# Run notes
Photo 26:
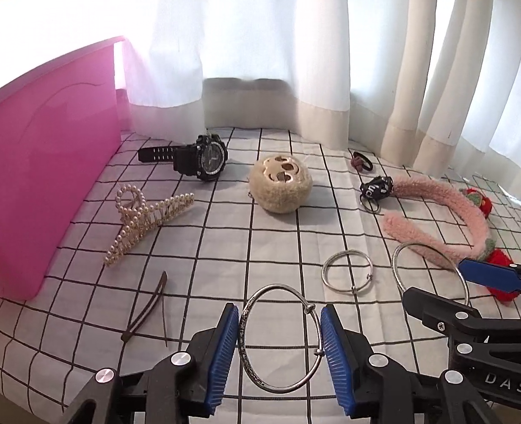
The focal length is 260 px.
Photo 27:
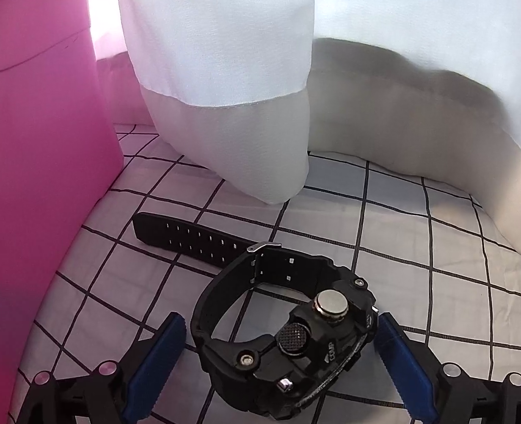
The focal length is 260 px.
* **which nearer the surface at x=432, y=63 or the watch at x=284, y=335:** watch at x=284, y=335
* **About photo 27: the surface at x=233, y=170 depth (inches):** 6.1
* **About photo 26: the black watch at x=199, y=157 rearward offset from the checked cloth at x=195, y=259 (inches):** 2.1
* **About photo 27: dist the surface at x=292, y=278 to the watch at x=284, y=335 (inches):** 2.2
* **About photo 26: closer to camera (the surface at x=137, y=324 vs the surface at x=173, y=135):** surface at x=137, y=324
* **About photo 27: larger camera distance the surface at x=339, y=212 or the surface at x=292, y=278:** surface at x=339, y=212
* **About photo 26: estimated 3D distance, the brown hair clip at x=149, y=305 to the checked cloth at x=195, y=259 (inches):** 2.4
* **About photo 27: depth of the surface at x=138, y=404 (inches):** 2.2
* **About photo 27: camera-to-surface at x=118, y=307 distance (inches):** 4.8
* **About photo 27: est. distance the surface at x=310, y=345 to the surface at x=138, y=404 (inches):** 2.2
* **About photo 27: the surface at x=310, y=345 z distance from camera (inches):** 2.3
